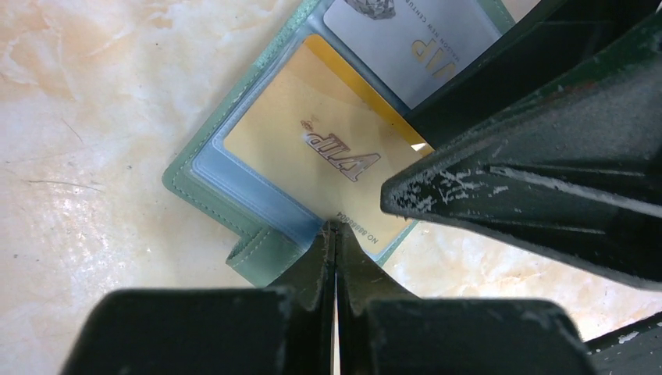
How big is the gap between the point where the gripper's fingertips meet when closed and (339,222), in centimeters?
0.5

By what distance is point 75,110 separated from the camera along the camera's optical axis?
12.2 centimetres

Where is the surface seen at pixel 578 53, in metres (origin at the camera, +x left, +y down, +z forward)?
(-0.079, -0.044, 0.108)

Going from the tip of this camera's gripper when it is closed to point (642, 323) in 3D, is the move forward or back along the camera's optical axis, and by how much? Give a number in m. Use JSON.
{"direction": "forward", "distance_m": 0.086}

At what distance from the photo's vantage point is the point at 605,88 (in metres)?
0.071

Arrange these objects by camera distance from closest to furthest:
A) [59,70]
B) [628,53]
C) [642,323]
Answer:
[628,53]
[59,70]
[642,323]

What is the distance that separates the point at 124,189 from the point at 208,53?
0.205 feet

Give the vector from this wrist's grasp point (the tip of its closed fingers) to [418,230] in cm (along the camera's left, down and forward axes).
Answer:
(-4.1, 0.2, 2.2)

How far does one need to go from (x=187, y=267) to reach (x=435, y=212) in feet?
0.341

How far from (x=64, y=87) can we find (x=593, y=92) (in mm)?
162

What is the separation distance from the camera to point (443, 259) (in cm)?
17.8

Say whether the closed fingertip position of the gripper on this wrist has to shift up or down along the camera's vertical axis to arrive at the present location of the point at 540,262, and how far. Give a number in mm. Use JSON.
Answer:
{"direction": "down", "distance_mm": 25}

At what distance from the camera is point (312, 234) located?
0.146m

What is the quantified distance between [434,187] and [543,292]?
0.155m

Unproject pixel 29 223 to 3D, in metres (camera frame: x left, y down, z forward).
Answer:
(0.113, 0.013, 0.123)

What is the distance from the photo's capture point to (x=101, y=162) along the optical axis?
0.127 meters

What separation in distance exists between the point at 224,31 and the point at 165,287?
0.351 feet

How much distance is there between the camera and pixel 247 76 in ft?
0.449

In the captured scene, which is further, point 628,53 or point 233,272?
point 233,272

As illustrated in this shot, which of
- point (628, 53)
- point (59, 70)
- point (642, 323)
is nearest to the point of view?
point (628, 53)

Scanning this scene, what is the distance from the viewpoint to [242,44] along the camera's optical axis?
135mm

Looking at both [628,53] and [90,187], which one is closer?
[628,53]

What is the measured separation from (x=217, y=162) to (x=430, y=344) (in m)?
0.122

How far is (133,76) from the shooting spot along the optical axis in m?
0.126

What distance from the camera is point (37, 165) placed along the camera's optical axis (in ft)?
0.398

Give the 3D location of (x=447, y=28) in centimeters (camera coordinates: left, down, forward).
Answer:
(-5.0, -7.1, 14.9)
